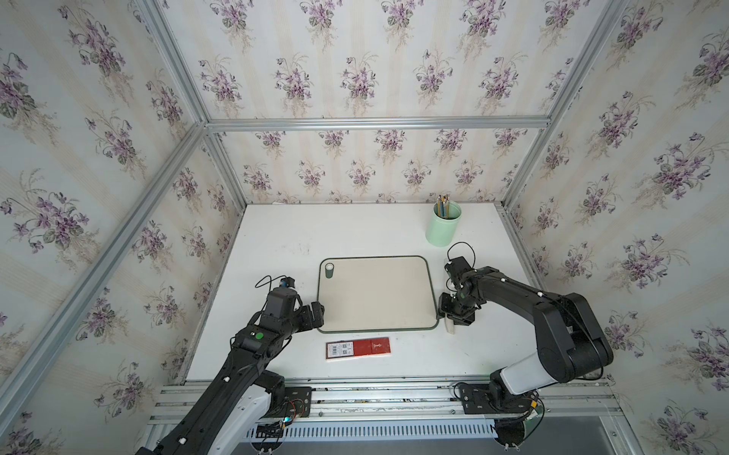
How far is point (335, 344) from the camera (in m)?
0.833
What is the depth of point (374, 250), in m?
1.068
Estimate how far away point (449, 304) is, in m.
0.813
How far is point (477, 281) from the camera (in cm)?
65.2
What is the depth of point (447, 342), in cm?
85.2
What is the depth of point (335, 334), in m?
0.882
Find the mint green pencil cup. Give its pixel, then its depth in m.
(441, 229), 1.028 m
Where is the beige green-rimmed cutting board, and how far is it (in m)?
(372, 294), 0.945 m
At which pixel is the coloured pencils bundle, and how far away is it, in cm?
(442, 202), 99.4 cm
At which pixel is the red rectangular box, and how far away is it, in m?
(367, 347), 0.826 m
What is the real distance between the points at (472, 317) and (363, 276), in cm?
37.9
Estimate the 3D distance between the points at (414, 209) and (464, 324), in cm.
54.9
